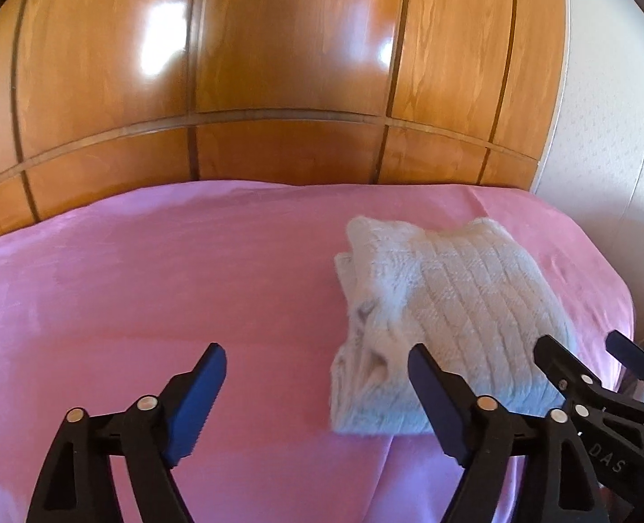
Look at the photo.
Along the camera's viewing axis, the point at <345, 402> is 0.159 metres out.
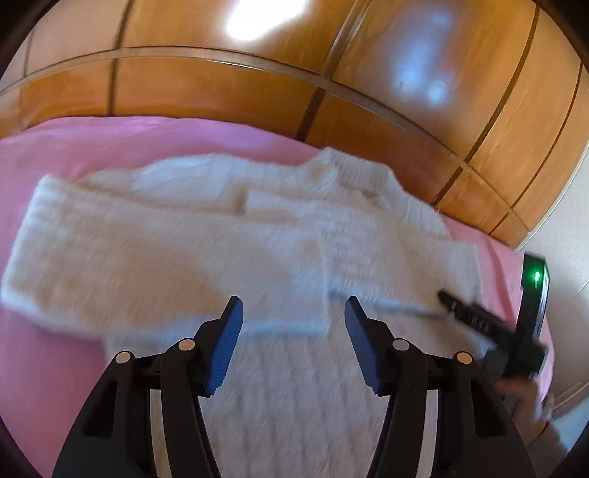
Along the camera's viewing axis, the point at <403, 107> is 0.350 metres out.
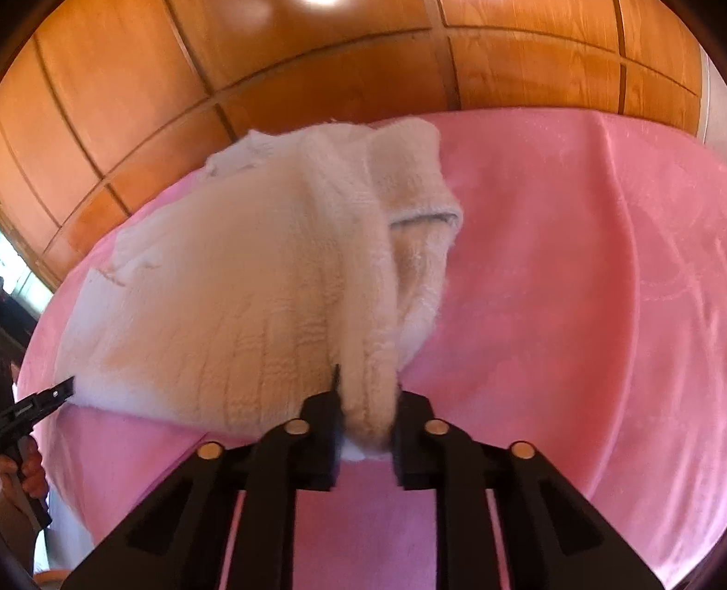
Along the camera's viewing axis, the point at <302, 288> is 0.173 metres out.
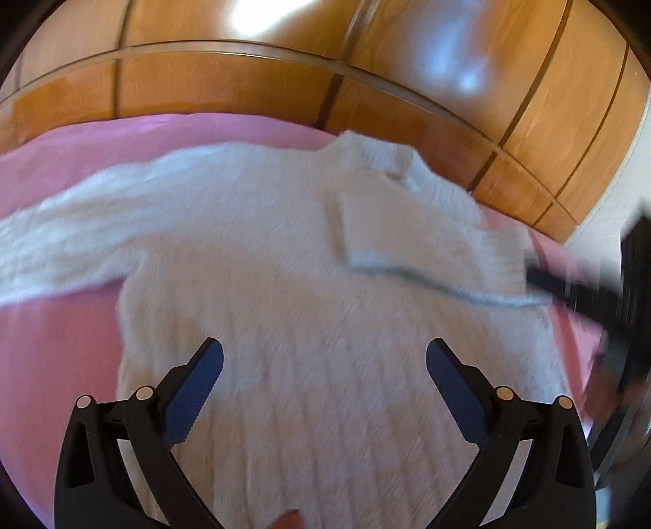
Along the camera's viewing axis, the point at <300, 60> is 0.299 metres out.
